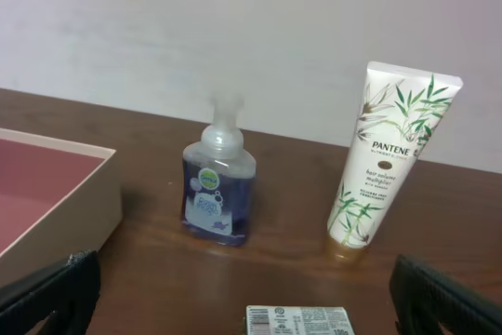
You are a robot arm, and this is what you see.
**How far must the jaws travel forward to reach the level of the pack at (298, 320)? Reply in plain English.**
For the fingertips to be even with the pack at (298, 320), the arm must advance 3.8 inches.

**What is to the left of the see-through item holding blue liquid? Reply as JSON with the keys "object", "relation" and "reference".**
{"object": "open box with a pink inside", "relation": "left of", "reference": "see-through item holding blue liquid"}

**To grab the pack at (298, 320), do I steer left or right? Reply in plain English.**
To line up with the pack at (298, 320), the gripper must shift right.

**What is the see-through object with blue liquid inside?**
A hand soap pump bottle

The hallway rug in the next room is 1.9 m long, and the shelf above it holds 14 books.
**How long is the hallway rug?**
The hallway rug is 1.9 m long.

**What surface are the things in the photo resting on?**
A dark brown wooden surface

